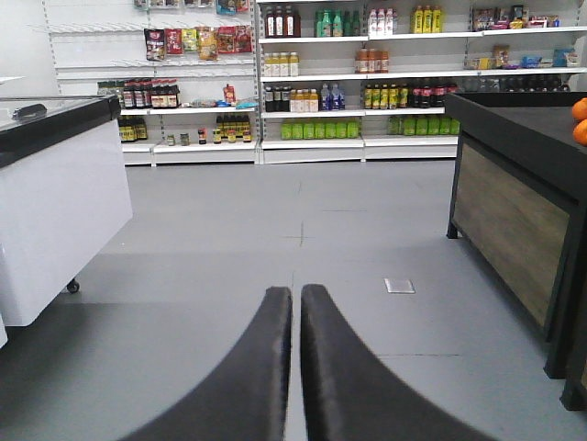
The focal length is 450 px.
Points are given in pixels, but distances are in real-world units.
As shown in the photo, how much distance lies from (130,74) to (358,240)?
2.785 meters

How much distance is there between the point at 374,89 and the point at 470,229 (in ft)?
6.705

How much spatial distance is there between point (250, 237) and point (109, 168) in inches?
37.58

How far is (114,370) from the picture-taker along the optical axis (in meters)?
1.517

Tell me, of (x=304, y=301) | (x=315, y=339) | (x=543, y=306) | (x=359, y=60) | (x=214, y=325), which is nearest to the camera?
(x=315, y=339)

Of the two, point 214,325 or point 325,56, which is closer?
point 214,325

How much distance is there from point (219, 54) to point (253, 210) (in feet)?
5.833

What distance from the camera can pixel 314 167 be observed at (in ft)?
12.340

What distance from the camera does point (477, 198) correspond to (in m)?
2.002

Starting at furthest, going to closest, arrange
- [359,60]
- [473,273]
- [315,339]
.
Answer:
[359,60] → [473,273] → [315,339]

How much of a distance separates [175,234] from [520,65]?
318.8cm

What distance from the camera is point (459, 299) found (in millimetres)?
1866

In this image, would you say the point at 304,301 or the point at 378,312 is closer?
the point at 304,301

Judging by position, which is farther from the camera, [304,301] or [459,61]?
[459,61]

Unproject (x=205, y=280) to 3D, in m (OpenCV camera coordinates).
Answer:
(-0.386, 0.339, 2.057)

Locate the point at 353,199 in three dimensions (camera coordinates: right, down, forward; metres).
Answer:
(0.414, -0.039, 3.009)

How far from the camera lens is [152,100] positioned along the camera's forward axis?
152.72 inches

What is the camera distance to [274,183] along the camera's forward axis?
3.399 m

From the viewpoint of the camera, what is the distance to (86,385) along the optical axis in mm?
1456

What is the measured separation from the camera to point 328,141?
12.910ft

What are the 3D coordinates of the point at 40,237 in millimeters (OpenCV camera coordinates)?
(-699, 89, 1281)

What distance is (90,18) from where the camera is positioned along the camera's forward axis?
12.859 feet

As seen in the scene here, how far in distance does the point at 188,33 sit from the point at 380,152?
1.929m
